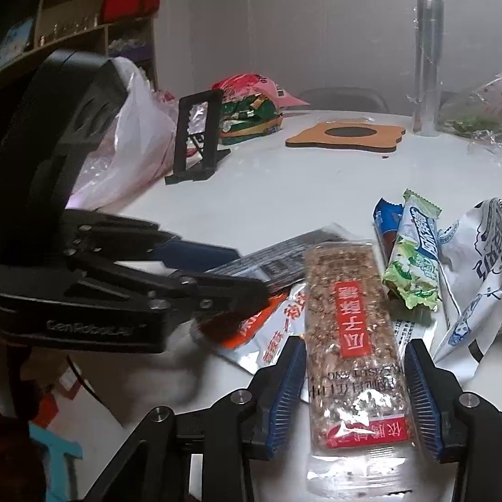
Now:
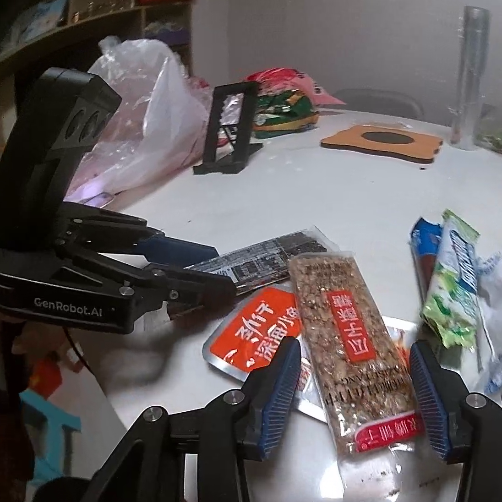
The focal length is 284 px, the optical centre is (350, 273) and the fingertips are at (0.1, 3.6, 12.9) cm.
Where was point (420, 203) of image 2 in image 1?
[385, 189]
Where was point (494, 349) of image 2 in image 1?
[460, 308]
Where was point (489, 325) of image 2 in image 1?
[454, 288]
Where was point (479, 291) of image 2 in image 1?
[441, 258]
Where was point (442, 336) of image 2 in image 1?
[405, 299]
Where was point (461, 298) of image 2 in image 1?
[420, 264]
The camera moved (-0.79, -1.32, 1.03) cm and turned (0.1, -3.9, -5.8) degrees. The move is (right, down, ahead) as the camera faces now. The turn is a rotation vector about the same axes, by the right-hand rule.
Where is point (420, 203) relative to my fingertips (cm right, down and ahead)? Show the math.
In image 1: (385, 189)
Lens distortion: small
Without the rotation = (385, 189) rotated by (-0.1, 3.9, 5.8) degrees = (413, 194)
Disparity in y = 194 - 203 = -9 px, too small to triangulate
Depth ~ 27.9 cm
Right of the camera ~ 7.2 cm
Down from the camera ~ -7.3 cm
Offset = (right, down, depth) - fingertips = (7.2, -7.3, 27.9) - (0.1, 3.6, 12.9) = (7.1, -10.9, 15.0) cm
If I closed now, would that point be between the fingertips? no
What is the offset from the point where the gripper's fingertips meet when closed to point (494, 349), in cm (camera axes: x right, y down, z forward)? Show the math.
In image 1: (460, 308)
Lens distortion: too large to triangulate
Depth ~ 12.8 cm
Right of the camera ~ 7.4 cm
Down from the camera ~ 3.9 cm
Offset = (right, down, depth) - fingertips = (7.4, 3.9, 12.8) - (0.1, 3.6, 12.9) = (7.3, 0.3, -0.1) cm
If I closed now, would that point be between the fingertips? no
